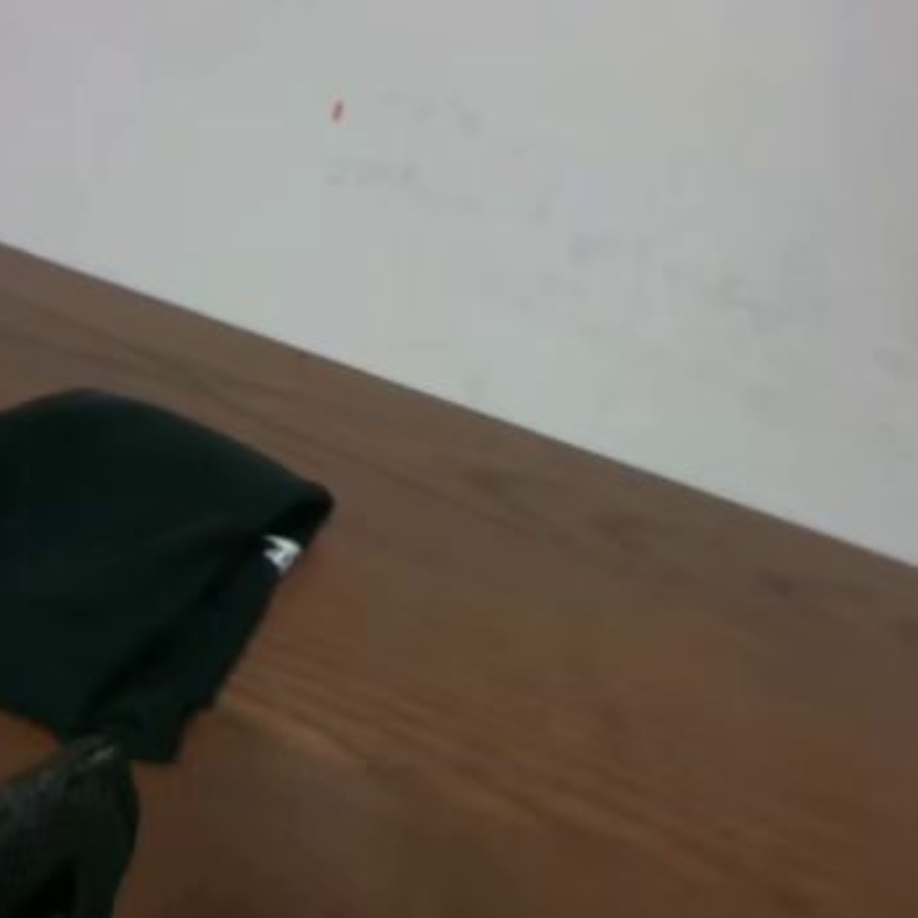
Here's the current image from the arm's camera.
my fingertips and the black cloth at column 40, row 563: how far apart? Answer in a sentence.
Answer: I estimate 28.3 centimeters.
